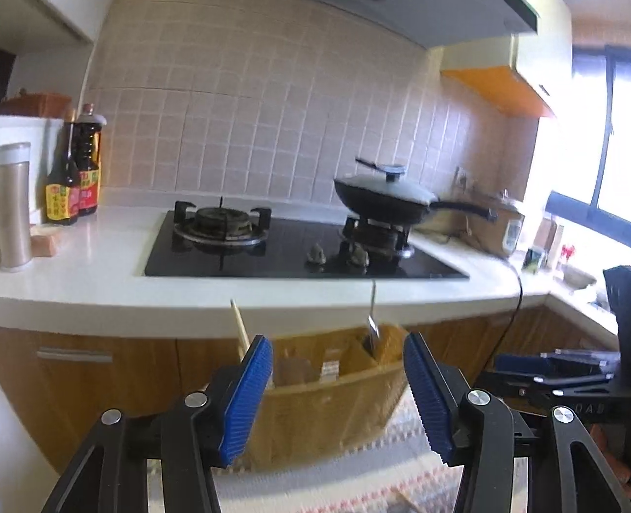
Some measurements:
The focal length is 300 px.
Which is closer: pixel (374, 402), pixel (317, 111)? pixel (374, 402)
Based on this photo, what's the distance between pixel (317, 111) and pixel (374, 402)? about 35.0 in
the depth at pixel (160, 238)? about 22.1 in
